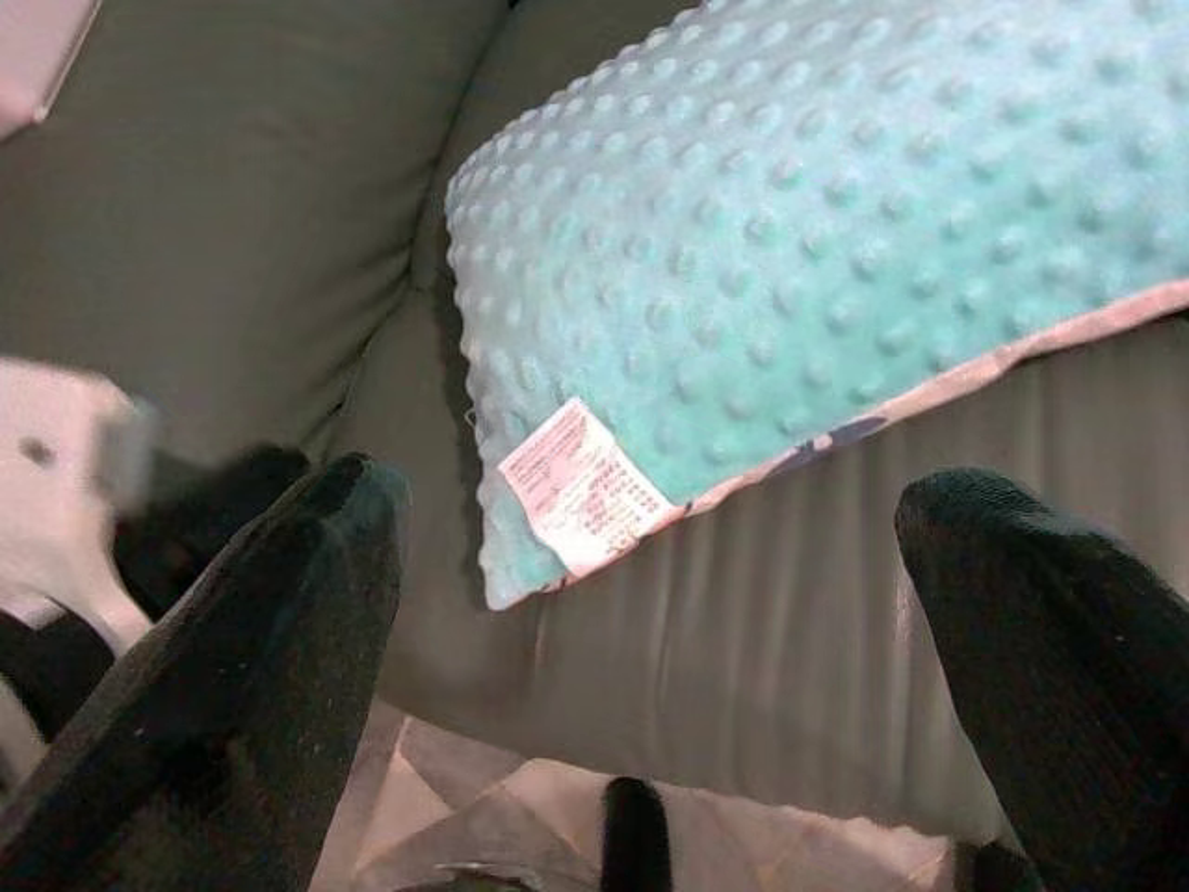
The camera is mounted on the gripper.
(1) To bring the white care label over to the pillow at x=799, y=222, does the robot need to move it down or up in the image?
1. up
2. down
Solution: 1
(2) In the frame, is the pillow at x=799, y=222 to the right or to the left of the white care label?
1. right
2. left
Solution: 1
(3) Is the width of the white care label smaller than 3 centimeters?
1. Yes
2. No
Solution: 2
